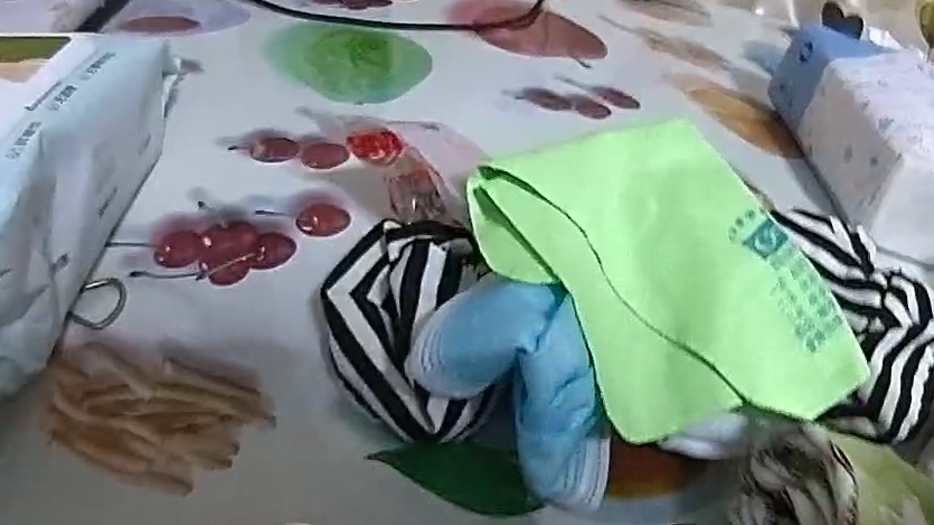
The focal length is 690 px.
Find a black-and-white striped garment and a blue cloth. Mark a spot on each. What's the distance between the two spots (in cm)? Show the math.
Black-and-white striped garment: at (398, 274), depth ≈ 18.8 cm
Blue cloth: at (498, 330), depth ≈ 14.8 cm
Gap across the image ≈ 3.2 cm
Depth gap = 18.8 − 14.8 = 4.0 cm
Straight-line distance = √(gap across the image² + depth gap²) = √(3.2² + 4.0²) = 5.1 cm
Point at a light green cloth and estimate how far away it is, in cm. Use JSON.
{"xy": [703, 310], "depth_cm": 16.9}
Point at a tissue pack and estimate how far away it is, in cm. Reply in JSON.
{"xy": [895, 138], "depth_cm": 25.5}
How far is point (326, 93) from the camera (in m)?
0.289
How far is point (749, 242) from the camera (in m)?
0.176
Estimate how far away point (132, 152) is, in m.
0.203
